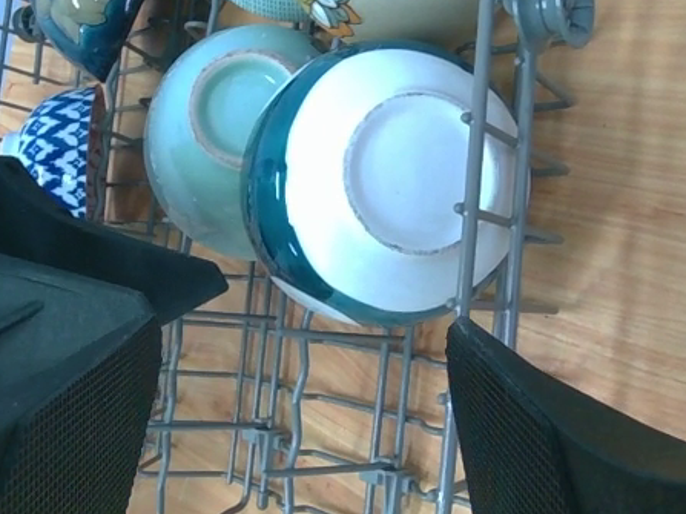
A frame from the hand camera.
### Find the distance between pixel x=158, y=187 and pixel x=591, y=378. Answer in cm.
21.4 cm

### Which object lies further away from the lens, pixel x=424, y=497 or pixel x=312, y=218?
pixel x=424, y=497

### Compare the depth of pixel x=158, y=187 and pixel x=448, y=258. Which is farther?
pixel x=158, y=187

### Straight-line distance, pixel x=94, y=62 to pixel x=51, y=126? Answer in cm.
4.9 cm

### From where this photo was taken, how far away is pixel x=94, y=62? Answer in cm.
39.8 cm

